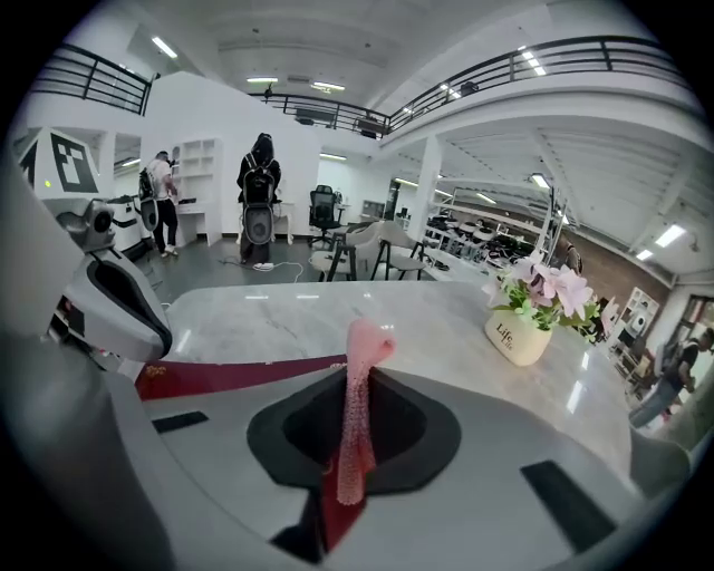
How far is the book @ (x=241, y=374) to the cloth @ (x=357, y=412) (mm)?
110 millimeters
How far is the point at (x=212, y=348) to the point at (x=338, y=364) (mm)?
177 millimeters
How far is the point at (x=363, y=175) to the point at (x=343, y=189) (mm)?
712 millimeters
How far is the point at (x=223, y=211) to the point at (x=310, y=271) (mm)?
2361 millimeters
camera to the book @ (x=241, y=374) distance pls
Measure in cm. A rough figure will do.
Around 12 centimeters.
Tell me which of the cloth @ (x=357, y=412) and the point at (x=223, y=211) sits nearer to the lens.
The cloth @ (x=357, y=412).
